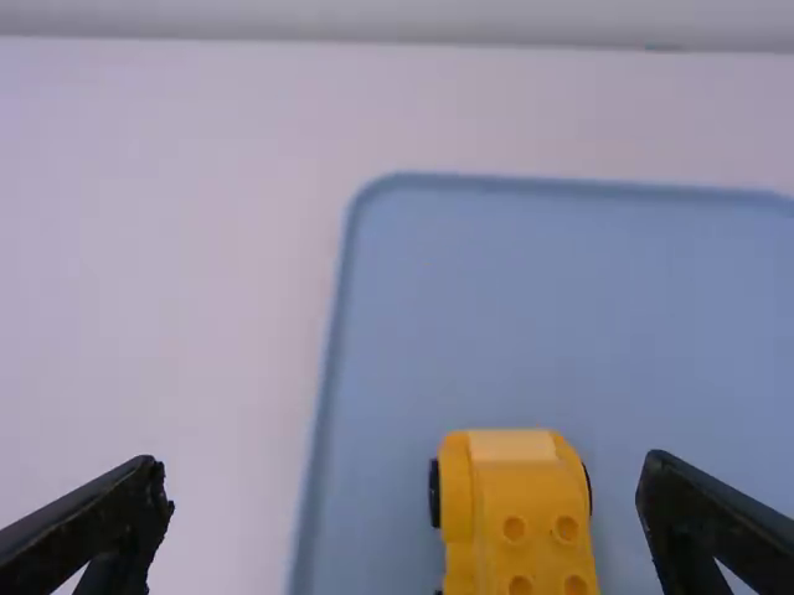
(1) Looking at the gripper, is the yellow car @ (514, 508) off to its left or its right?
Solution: The answer is right.
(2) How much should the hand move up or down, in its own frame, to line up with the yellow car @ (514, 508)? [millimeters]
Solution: It's 54 mm down.
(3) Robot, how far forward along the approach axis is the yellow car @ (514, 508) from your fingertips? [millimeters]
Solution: 41 mm forward.
